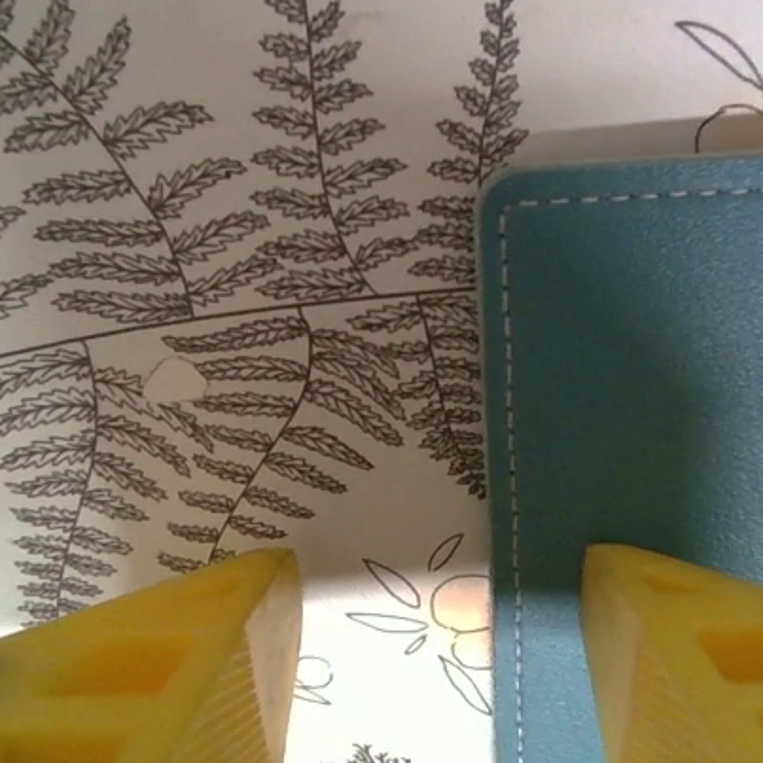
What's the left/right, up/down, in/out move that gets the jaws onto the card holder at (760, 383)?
Right by 1.5 in, up by 1.1 in and forward by 0.2 in
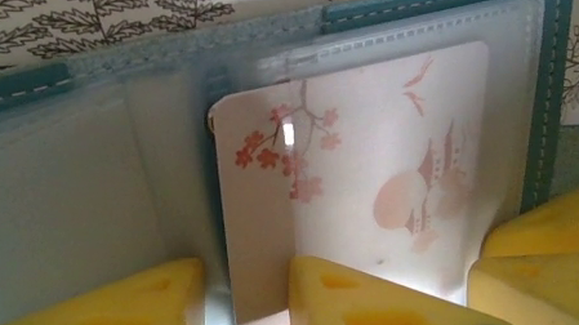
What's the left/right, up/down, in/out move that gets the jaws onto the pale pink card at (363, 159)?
Right by 0.8 in, up by 0.8 in and forward by 0.4 in
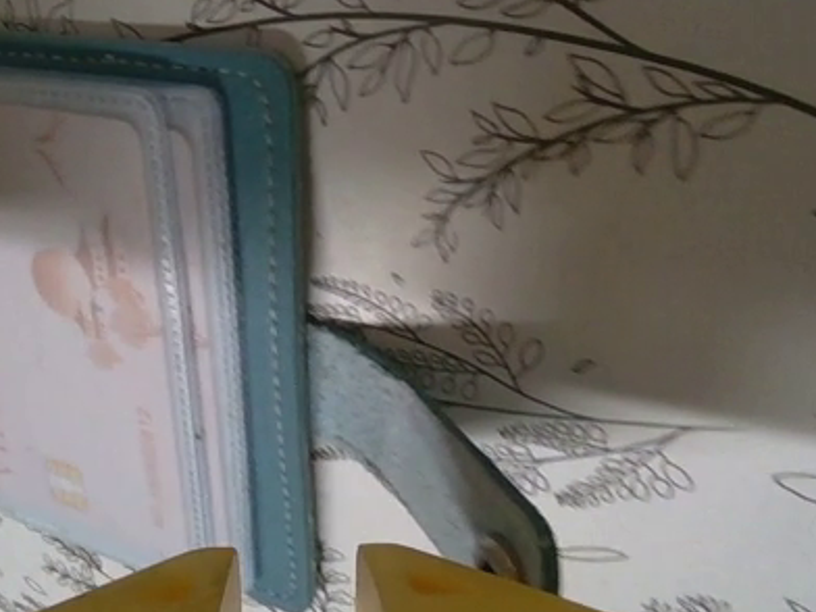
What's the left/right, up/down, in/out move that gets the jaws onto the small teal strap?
Right by 0.7 in, up by 0.1 in and forward by 1.0 in
